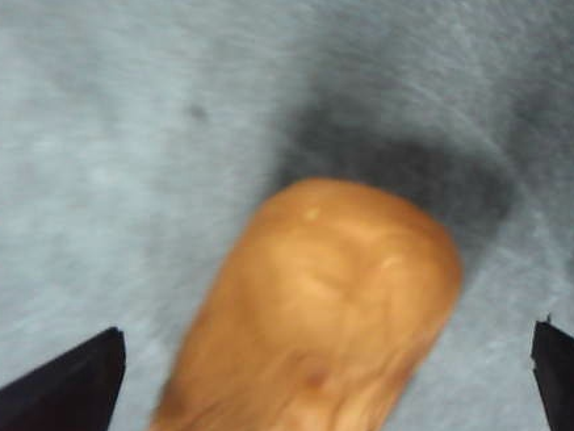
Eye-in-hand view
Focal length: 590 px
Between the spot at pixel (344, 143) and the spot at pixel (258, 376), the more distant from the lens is the spot at pixel (344, 143).
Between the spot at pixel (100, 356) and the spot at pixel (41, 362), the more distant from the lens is the spot at pixel (41, 362).
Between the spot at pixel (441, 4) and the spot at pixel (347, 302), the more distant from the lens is the spot at pixel (441, 4).
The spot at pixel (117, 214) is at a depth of 16.7 cm.
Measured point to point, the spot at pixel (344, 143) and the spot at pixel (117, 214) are 6.6 cm apart.
